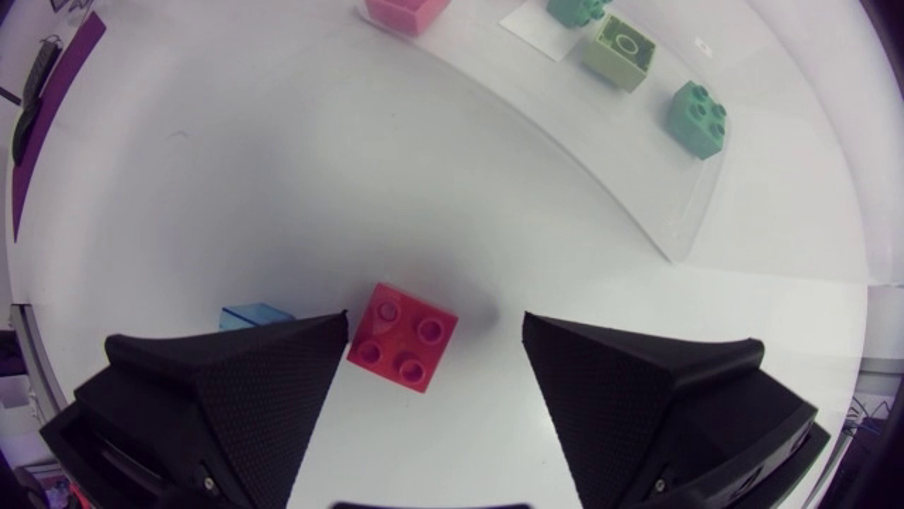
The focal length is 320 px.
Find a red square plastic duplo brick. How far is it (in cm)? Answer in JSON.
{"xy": [403, 332], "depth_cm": 10.8}
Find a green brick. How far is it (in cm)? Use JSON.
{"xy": [619, 51], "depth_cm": 12.5}
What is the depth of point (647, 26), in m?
0.15
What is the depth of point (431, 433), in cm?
12.2
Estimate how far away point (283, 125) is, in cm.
13.8
